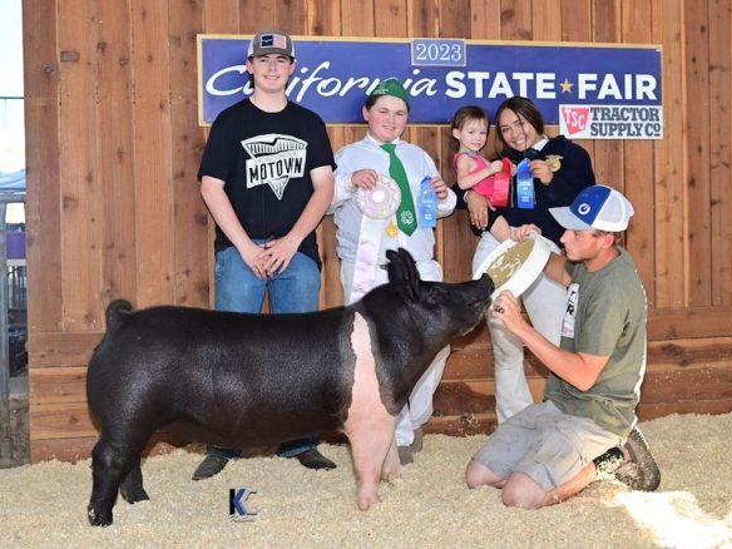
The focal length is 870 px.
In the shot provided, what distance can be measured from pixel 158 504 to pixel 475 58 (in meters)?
2.85

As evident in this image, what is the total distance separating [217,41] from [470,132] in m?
1.39

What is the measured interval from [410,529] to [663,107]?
313cm

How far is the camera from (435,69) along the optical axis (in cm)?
474

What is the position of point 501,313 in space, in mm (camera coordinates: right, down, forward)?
(529, 154, 3381)

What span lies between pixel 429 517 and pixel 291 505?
1.91ft

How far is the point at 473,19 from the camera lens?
4820 mm

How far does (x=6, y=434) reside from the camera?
15.3ft

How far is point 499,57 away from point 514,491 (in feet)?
8.22

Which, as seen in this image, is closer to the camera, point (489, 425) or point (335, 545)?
point (335, 545)

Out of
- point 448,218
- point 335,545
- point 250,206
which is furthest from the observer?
point 448,218

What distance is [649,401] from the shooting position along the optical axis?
16.6 ft

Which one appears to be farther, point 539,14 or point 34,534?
point 539,14

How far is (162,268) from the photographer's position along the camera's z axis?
453 cm

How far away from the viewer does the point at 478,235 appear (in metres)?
4.83

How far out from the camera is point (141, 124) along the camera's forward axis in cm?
449

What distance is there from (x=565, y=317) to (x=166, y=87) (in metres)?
2.34

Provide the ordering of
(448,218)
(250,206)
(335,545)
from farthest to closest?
(448,218) → (250,206) → (335,545)

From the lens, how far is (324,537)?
9.95 ft

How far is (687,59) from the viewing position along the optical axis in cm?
508

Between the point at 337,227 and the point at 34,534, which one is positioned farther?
the point at 337,227

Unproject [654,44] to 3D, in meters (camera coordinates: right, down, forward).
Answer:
(1.67, -1.33, 5.02)

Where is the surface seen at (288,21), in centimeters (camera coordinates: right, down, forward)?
(-41, -133, 461)
